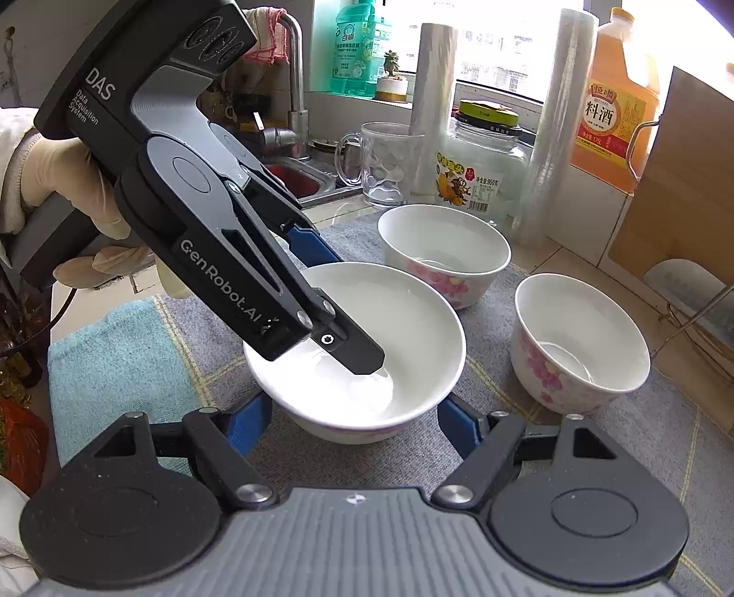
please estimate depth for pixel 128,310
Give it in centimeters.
The distance between the lens and pixel 128,310 is 24.4 cm.
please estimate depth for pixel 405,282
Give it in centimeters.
The distance between the lens and pixel 405,282 is 18.0 cm.
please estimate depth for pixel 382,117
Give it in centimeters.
The distance between the lens and pixel 382,117 is 54.4 cm.
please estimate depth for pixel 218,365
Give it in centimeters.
The distance between the lens and pixel 218,365 is 21.5 cm.
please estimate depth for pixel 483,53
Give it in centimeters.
The distance between the lens and pixel 483,53 is 46.8 cm.
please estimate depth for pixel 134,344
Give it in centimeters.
The distance between the lens and pixel 134,344 is 22.2 cm.
